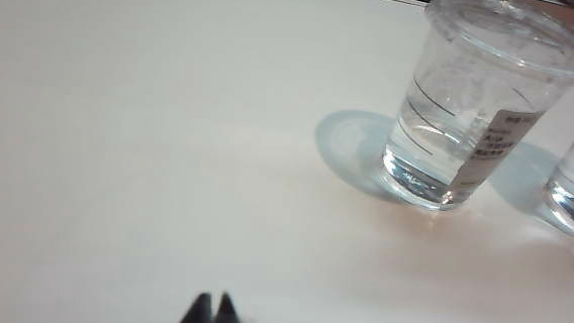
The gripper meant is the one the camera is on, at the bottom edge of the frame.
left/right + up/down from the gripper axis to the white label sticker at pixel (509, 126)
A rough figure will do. The gripper should go 15 cm to the right and 4 cm down.
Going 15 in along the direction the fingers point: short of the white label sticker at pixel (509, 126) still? No.
